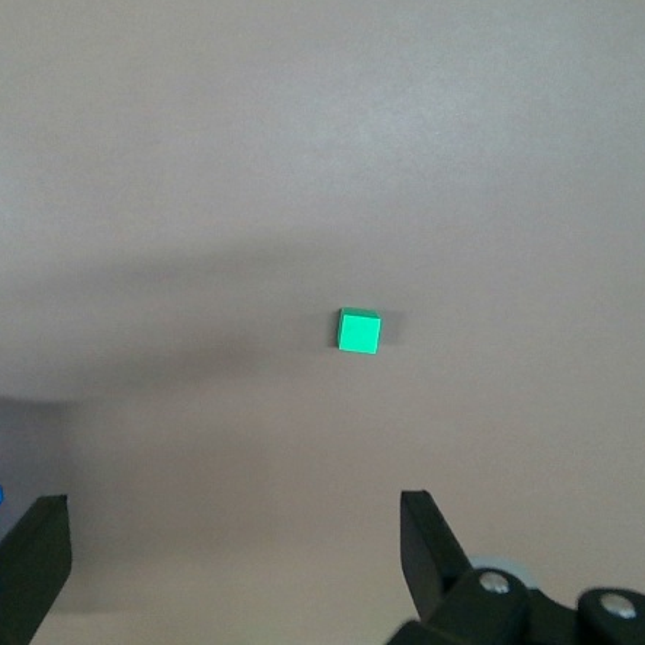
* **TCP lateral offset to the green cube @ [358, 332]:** 3.8 inches right
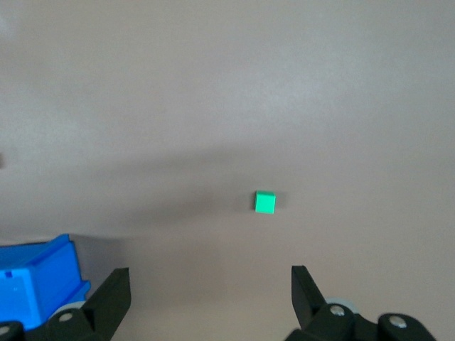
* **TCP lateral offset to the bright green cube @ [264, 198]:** 3.3 inches right
